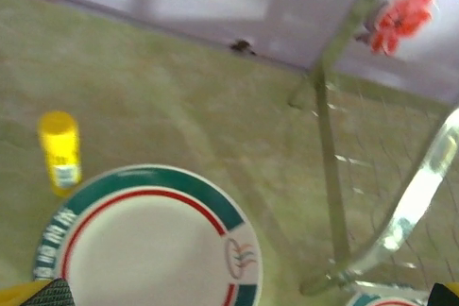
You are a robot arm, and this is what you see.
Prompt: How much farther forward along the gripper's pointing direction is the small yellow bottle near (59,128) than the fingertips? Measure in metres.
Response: Around 0.189 m to go.

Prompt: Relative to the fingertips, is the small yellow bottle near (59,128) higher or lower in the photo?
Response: In the photo, the small yellow bottle near (59,128) appears higher than the fingertips.

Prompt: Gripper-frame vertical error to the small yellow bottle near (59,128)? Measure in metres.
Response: You'd move 0.045 m down.

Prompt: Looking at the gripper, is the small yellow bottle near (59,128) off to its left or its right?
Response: Left, I think.

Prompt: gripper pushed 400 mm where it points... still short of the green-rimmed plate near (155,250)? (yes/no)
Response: no

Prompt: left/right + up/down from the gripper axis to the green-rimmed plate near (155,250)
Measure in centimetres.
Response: Shift 9.3 cm to the left and 17.7 cm down.

